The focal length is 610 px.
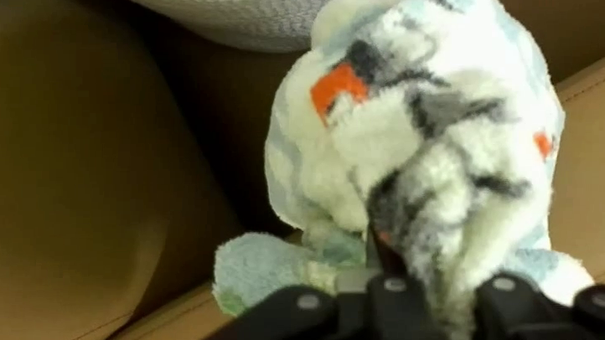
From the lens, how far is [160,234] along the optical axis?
42.1 centimetres

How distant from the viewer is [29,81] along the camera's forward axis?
1.242 feet

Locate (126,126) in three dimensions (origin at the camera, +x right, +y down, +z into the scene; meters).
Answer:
(-0.125, -0.031, 0.441)

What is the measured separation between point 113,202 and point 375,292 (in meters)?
0.302

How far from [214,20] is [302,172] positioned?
255 mm

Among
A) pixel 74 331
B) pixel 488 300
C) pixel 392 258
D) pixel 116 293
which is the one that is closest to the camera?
pixel 488 300

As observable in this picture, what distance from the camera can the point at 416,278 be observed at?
132mm

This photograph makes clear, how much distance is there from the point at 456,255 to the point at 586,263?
230 mm

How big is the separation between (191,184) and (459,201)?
0.368 metres

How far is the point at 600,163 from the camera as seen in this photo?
331 millimetres

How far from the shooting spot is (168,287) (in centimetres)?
40.4

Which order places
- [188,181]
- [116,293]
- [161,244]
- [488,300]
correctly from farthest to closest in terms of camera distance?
[188,181] → [161,244] → [116,293] → [488,300]

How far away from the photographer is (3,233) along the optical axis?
1.051ft

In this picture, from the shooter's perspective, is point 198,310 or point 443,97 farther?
point 198,310

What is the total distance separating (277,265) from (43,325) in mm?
206

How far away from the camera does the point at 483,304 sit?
4.83 inches

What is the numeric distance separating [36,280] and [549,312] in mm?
281

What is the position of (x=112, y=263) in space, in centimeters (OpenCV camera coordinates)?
(-11.5, 5.7, 37.1)

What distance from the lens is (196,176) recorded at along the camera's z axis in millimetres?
496

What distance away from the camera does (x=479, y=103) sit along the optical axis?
144mm

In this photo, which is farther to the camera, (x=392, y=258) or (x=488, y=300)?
(x=392, y=258)

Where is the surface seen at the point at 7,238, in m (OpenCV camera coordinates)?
(-0.154, 0.036, 0.321)
